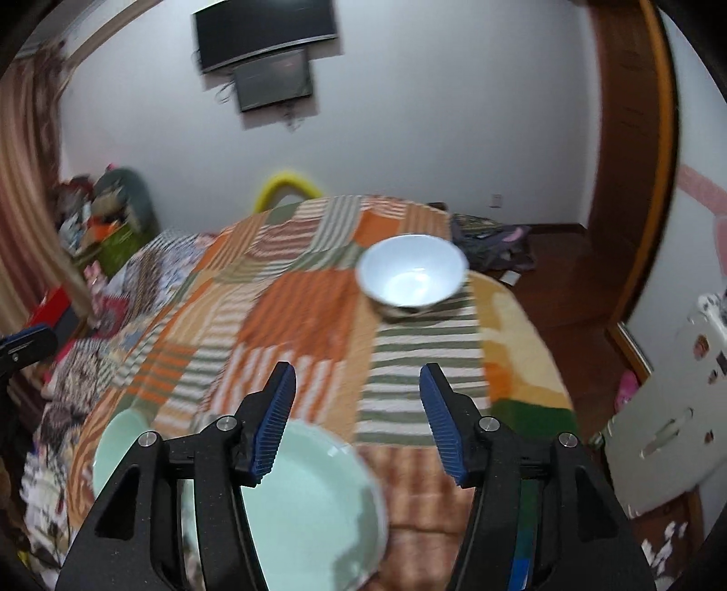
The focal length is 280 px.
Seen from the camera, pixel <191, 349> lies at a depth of 39.5 centimetres.
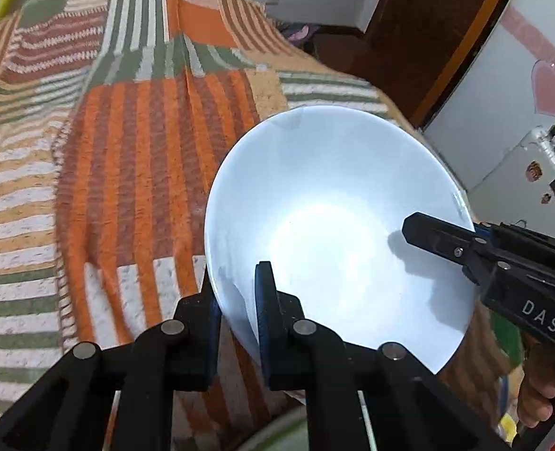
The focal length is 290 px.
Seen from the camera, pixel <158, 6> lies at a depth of 35.2 centimetres.
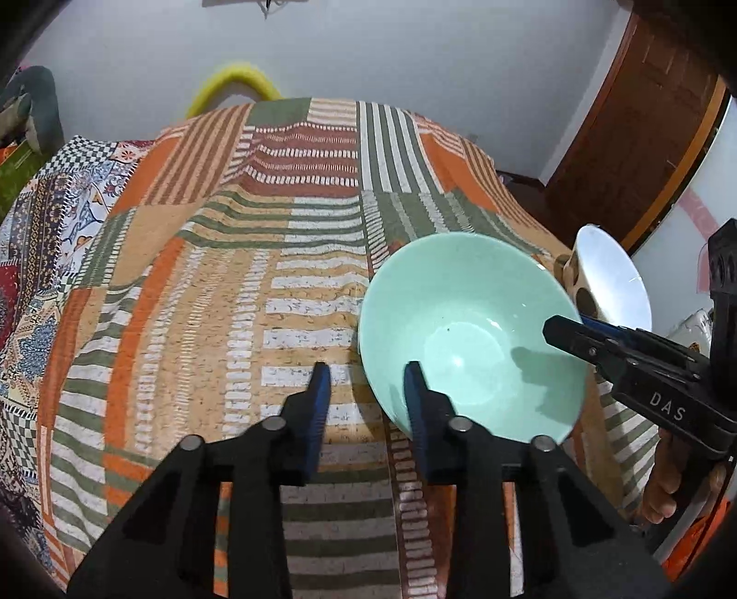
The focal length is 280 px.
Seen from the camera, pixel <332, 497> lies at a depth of 13.1 centimetres.
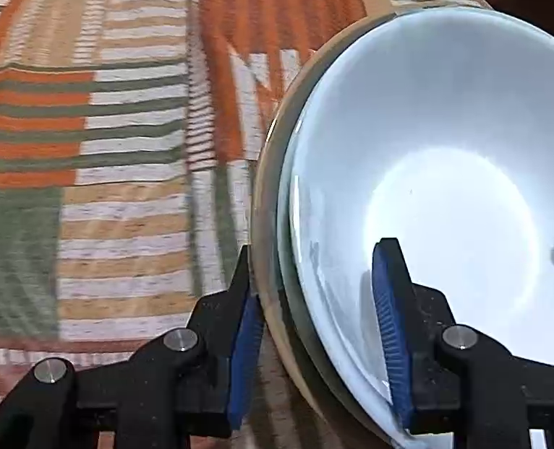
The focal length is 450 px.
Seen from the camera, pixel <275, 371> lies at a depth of 23.1 centimetres.
